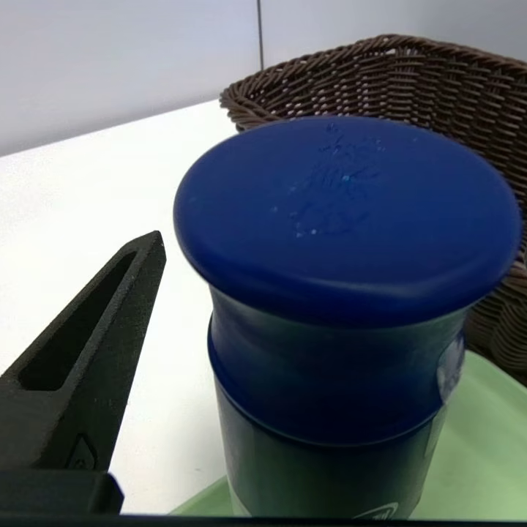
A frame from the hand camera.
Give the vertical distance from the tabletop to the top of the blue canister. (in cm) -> 18.2 cm
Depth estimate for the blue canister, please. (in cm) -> 5.4 cm
